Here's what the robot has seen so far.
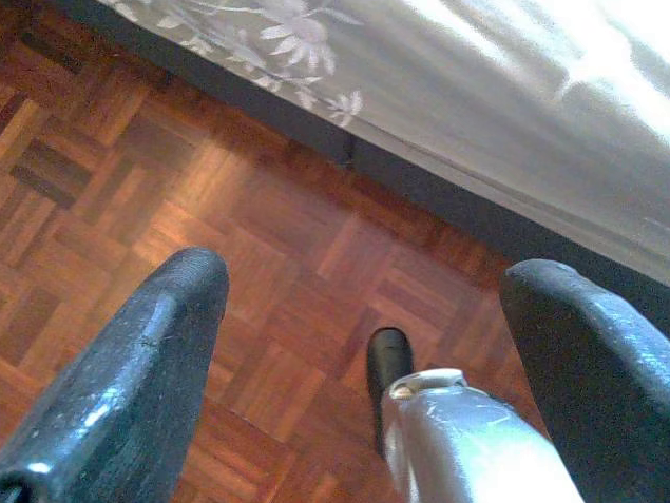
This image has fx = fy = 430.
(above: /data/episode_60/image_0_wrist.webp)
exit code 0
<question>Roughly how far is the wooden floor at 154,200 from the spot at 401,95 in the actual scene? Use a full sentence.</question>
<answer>The distance from the wooden floor at 154,200 to the spot at 401,95 is 0.485 meters.</answer>
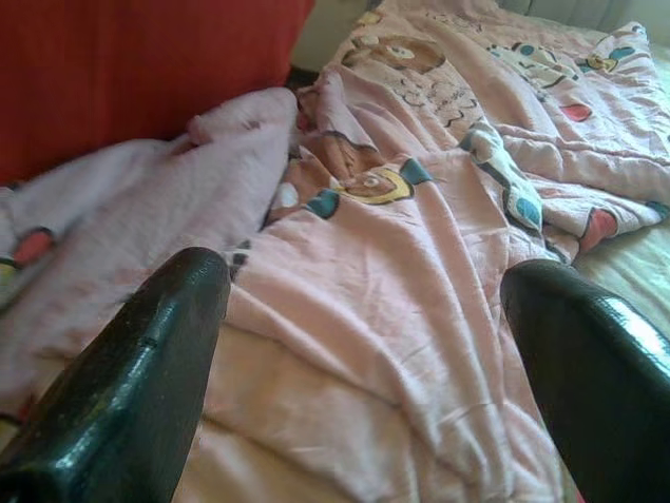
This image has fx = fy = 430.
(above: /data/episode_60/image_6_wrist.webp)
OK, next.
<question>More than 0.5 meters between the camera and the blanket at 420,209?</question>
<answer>No.</answer>
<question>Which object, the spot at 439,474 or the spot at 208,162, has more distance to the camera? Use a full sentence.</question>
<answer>Seen from the camera, of the spot at 439,474 and the spot at 208,162 the further one is the spot at 208,162.</answer>
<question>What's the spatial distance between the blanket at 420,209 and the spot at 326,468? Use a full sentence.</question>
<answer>The distance separating the blanket at 420,209 and the spot at 326,468 is roughly 0.222 meters.</answer>
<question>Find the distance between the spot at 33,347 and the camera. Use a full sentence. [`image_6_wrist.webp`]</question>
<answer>Seen from the camera, the spot at 33,347 lies at a depth of 0.251 meters.</answer>
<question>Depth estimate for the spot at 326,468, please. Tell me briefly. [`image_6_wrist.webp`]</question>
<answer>The scene depth at the spot at 326,468 is 0.224 meters.</answer>
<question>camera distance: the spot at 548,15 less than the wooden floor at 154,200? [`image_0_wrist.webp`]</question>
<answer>Yes.</answer>
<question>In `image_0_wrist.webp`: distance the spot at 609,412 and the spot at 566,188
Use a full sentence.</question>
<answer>The spot at 566,188 lies at a distance from the spot at 609,412 of about 0.363 meters.</answer>
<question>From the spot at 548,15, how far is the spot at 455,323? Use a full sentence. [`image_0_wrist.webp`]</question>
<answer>In the real scene, the spot at 548,15 and the spot at 455,323 are separated by 0.483 meters, point to point.</answer>
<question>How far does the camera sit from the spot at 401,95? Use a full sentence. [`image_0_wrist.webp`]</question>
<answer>From the look of it, the spot at 401,95 is 0.391 meters from the camera.</answer>
